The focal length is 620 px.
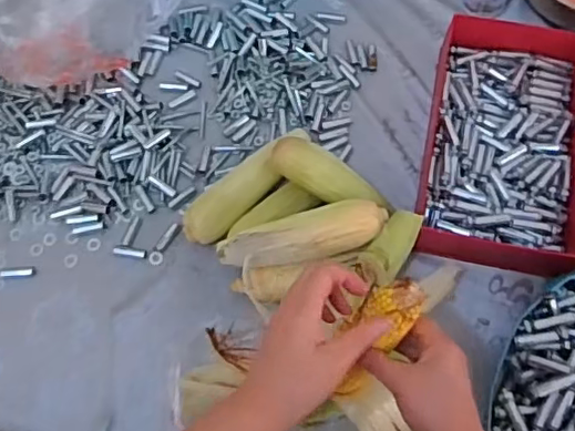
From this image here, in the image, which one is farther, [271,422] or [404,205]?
[404,205]

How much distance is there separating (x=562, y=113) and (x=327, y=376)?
523 mm

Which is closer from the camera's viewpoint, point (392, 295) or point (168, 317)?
point (392, 295)

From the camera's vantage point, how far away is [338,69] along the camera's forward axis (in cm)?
83.8

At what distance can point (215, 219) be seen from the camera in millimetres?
739

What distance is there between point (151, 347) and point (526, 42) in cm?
60.5

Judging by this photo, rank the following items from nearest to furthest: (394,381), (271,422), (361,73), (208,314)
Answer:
1. (271,422)
2. (394,381)
3. (208,314)
4. (361,73)

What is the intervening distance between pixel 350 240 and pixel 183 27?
0.406 meters

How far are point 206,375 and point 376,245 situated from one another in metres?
0.230

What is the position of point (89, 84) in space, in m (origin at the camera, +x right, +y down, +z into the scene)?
(-0.268, -0.177, 0.832)

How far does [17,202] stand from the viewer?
0.778 meters

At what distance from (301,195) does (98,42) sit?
333 millimetres

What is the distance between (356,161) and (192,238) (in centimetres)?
23.3

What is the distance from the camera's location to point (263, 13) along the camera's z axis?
2.841ft

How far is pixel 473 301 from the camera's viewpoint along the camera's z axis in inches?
29.46

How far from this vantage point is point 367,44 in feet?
2.831

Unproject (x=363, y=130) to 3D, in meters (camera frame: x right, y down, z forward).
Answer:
(0.100, -0.113, 0.817)

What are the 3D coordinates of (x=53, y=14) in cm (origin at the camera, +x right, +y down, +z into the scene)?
(-28.7, -24.7, 75.3)

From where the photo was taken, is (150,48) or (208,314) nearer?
(208,314)

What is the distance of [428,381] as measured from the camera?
49.5 centimetres

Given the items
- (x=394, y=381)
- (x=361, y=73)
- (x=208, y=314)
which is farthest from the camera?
(x=361, y=73)

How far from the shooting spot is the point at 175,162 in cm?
79.7

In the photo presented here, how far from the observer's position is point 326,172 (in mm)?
709
